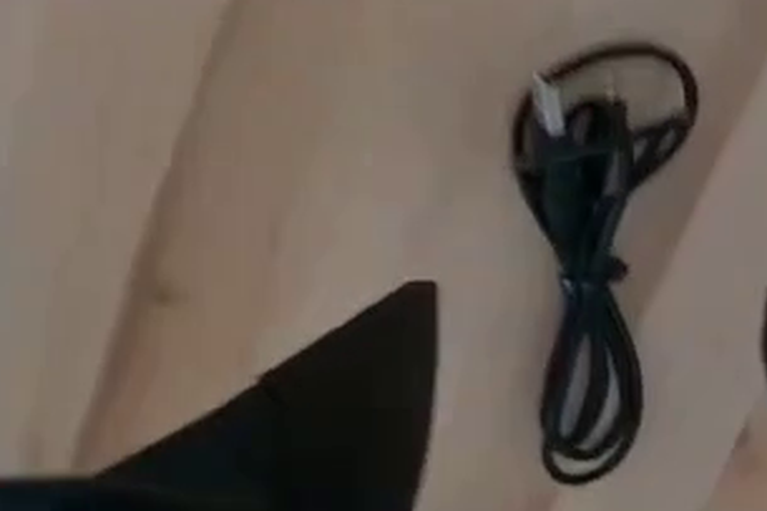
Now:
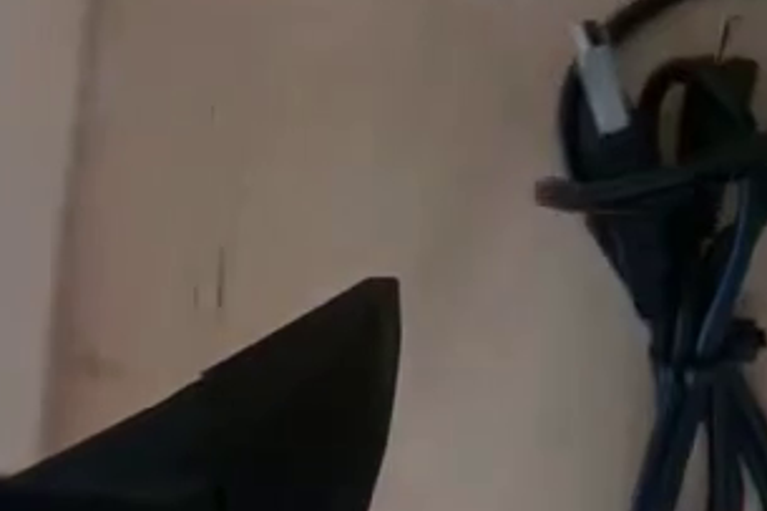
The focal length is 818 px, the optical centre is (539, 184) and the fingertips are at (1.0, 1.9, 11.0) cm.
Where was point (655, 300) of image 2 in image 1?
[564, 239]
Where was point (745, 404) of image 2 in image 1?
[613, 311]
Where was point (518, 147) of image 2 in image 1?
[474, 139]
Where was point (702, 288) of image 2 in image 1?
[593, 232]
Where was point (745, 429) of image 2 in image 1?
[613, 330]
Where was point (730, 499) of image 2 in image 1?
[600, 381]
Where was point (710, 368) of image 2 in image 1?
[596, 286]
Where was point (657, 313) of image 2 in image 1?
[565, 247]
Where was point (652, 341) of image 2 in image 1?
[559, 264]
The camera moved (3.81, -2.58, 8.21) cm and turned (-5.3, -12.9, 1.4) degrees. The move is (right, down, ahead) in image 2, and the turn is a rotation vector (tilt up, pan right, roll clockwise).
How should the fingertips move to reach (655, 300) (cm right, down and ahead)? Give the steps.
Same point in image 1: (564, 239)
Lens distortion: small
Corrected for the turn = (564, 239) rotated by (5.3, 12.9, -1.4) degrees = (753, 161)
Disparity in y = 161 − 300 = -139 px
Pixels from centre = 161 − 184 = -23 px
Depth = (focal length × move down − pixels from centre × move ahead) ÷ disparity = (818 × (-2.58) − (-23) × 8.21) ÷ (-139) = (-2110.44 − (-188.83)) ÷ (-139) = -1921.61 ÷ (-139) = 13.8 cm
Right of the camera = (x − centre x) × depth ÷ focal length = (655 − 539) × 13.8 ÷ 818 = 2.0 cm
Down from the camera = (y − centre y) × depth ÷ focal length = (300 − 184) × 13.8 ÷ 818 = 2.0 cm
From the fingertips = (right, down, depth) − fingertips = (2.0, 2.0, 13.8) − (1.0, 1.9, 11.0) = (1.0, 0.1, 2.8) cm
Between the fingers? no
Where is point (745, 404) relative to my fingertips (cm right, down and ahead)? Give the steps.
Same point in image 1: (613, 311)
Lens distortion: small
Corrected for the turn = (613, 311) rotated by (5.3, 12.9, -1.4) degrees = (807, 234)
Disparity in y = 234 − 404 = -170 px
Pixels from centre = 234 − 184 = 50 px
Depth = (focal length × move down − pixels from centre × move ahead) ÷ disparity = (818 × (-2.58) − 50 × 8.21) ÷ (-170) = (-2110.44 − 410.5) ÷ (-170) = -2520.94 ÷ (-170) = 14.8 cm
Right of the camera = (x − centre x) × depth ÷ focal length = (745 − 539) × 14.8 ÷ 818 = 3.7 cm
Down from the camera = (y − centre y) × depth ÷ focal length = (404 − 184) × 14.8 ÷ 818 = 4.0 cm
From the fingertips = (right, down, depth) − fingertips = (3.7, 4.0, 14.8) − (1.0, 1.9, 11.0) = (2.7, 2.1, 3.8) cm
Between the fingers? no
